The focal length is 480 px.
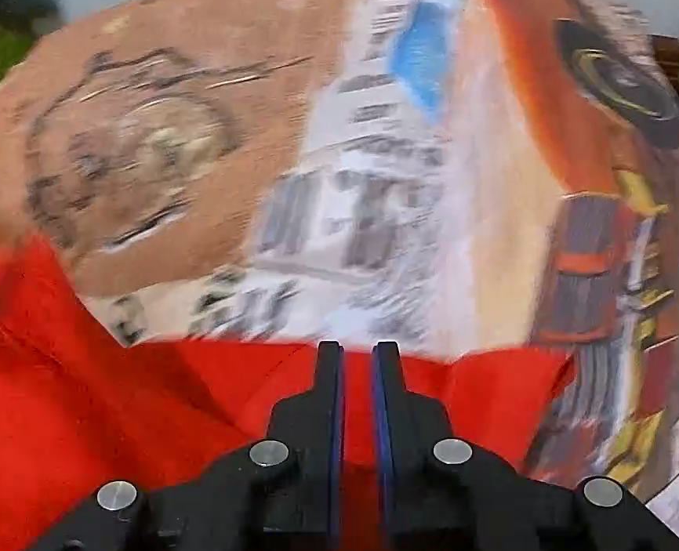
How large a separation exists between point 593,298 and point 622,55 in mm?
281

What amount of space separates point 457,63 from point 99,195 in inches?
13.22

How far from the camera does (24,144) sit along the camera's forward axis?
1.280 ft

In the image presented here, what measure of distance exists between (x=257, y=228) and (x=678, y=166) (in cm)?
33.2

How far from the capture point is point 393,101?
0.321 m

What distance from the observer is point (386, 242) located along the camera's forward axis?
29.6 centimetres

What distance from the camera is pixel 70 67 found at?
41.7 centimetres

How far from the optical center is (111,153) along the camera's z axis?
402mm

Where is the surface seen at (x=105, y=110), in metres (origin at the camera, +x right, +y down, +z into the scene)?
(-0.225, -0.153, 0.401)

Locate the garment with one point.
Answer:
(51, 427)

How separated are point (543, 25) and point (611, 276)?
0.821 ft

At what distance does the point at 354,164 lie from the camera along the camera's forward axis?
0.305 meters

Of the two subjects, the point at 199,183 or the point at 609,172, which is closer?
the point at 609,172

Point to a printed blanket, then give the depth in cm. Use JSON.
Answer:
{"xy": [404, 161], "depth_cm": 30.5}

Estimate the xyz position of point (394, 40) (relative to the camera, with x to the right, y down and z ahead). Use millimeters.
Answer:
(45, -193, 362)

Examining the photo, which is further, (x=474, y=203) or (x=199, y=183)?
(x=199, y=183)

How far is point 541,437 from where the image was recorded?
8.57 inches

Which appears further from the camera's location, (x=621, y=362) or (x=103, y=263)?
(x=103, y=263)

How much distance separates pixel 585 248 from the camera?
0.288 meters
